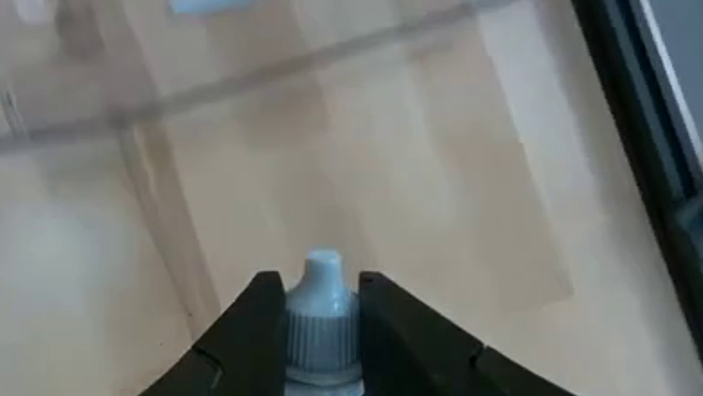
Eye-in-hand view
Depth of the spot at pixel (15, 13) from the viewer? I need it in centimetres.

24.4 cm.

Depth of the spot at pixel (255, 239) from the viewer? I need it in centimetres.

26.3 cm.

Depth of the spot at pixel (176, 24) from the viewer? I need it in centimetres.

26.2 cm.

